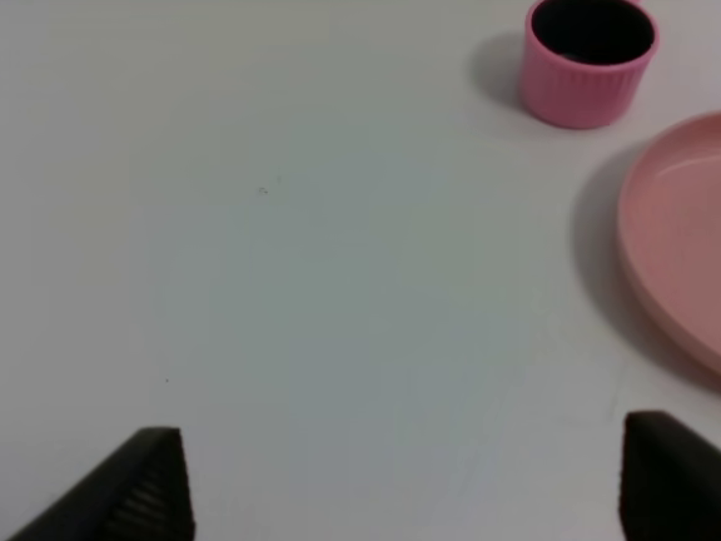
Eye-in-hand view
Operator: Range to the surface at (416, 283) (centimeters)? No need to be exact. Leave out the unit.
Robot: 45
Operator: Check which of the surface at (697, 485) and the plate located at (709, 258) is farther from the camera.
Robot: plate located at (709, 258)
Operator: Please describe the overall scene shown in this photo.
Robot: The photo shows a pale, mostly empty surface viewed from above. Two pink items, a small ribbed cup and a round, shallow dish, lie towards the right side. The dark tips of a gripper are visible in the two lower corners.
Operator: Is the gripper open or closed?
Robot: Open
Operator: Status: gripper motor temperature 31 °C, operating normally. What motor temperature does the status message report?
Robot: 31 °C
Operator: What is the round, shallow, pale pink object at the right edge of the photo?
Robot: A plate or shallow dish
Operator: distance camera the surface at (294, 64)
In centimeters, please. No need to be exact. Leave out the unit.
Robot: 58
